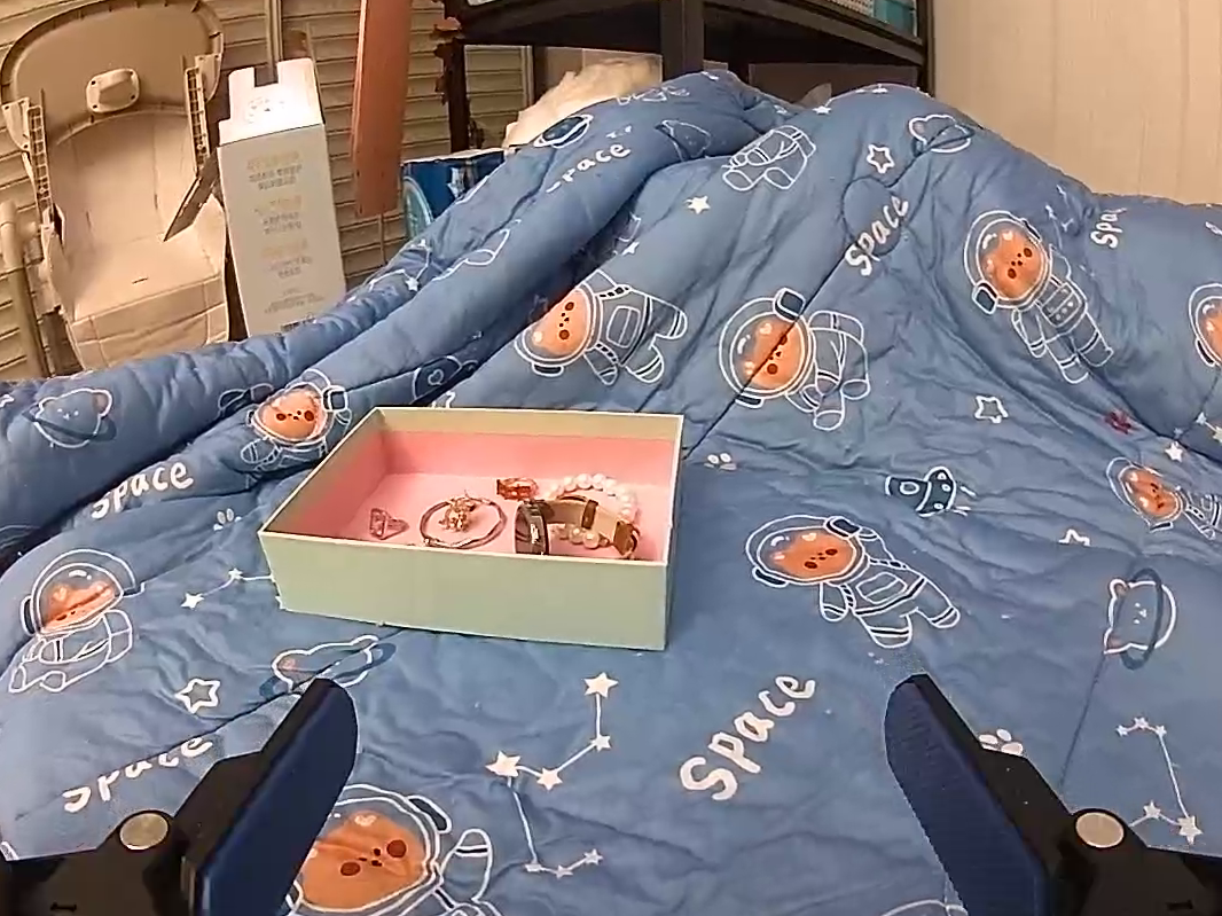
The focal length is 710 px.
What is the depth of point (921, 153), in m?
0.449
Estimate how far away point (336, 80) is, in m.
1.396
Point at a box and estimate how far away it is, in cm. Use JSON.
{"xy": [399, 461], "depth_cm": 45.9}
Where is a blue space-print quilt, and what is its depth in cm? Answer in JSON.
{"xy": [1182, 486], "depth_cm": 39.1}
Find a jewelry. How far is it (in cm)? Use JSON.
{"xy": [456, 513], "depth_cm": 41.8}
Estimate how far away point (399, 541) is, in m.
0.395
